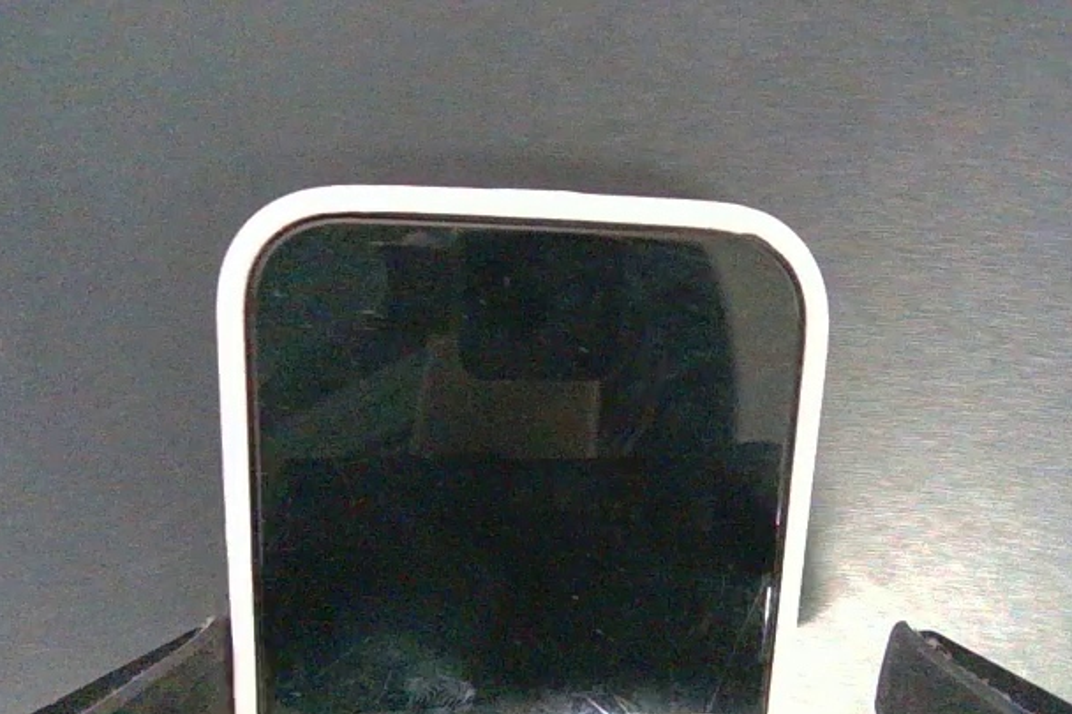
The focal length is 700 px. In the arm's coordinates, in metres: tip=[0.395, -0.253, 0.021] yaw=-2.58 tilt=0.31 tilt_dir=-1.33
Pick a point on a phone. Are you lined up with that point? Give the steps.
Phone: at (519, 418)
Going straight down, the gripper lands at: (560, 652)
Error right in the image ~ -0.006 m
Error up in the image ~ 0.034 m
Image right, in the arm's axes = (cos(yaw), sin(yaw)) = (cos(-2.58), sin(-2.58)) = (-0.846, -0.533)
Image up, in the arm's axes = (-sin(yaw), cos(yaw)) = (0.533, -0.846)
Move = error right * image right + error up * image up = -0.006 * (-0.846, -0.533) + 0.034 * (0.533, -0.846) = (0.023, -0.026) m
New position = tip + move = (0.395, -0.253) + (0.023, -0.026) = (0.418, -0.279) m
Distance to move = sqrt(0.023**2 + (-0.026)**2) = 0.035 m
Lined up (within 0.02 m)? 0.035 >= 0.02, so no
